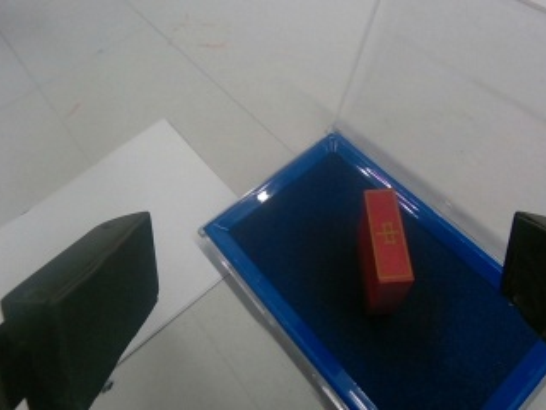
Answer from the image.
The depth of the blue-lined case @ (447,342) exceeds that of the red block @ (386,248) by 1 inch.
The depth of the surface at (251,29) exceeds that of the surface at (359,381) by 5 inches.
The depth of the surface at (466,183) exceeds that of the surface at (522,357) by 2 inches.
